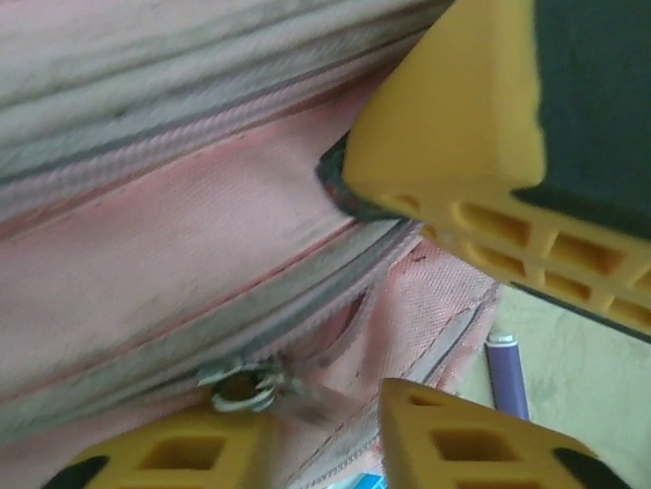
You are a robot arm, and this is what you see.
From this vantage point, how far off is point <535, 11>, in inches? Roughly 2.2 inches.
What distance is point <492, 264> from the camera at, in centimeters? Roughly 8.4 centimeters.
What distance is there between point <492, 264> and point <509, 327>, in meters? Roughly 0.196 meters.
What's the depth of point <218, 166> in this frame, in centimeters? Roughly 8.0 centimeters.
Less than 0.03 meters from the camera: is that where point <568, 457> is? No.
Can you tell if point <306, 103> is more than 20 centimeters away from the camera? No.
